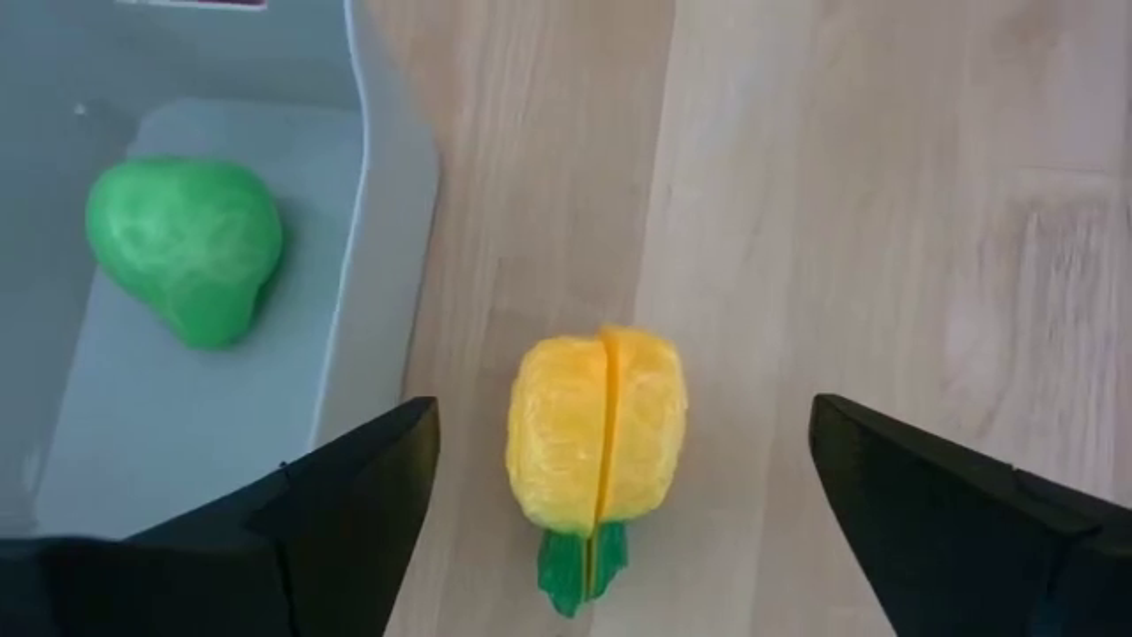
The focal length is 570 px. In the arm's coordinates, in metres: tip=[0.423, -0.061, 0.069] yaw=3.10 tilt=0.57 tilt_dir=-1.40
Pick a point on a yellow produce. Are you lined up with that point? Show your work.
Yellow produce: at (598, 430)
Where the gripper would land: (628, 421)
Gap right in the picture: about -0.007 m
Gap up in the picture: about -0.002 m
Picture right, in the arm's axes = (cos(yaw), sin(yaw)) = (cos(3.10), sin(3.10)) = (-0.999, 0.042)
Picture up, in the arm's axes = (-sin(yaw), cos(yaw)) = (-0.042, -0.999)
Move = gap right * picture right + gap up * picture up = -0.007 * (-0.999, 0.042) + (-0.002) * (-0.042, -0.999) = (0.007, 0.002) m
Goal = tip + move = (0.423, -0.061) + (0.007, 0.002) = (0.430, -0.059) m
Length of the move = sqrt(0.007^2 + 0.002^2) = 0.007 m
Lined up (within 0.02 m)? 0.007 < 0.02, so yes
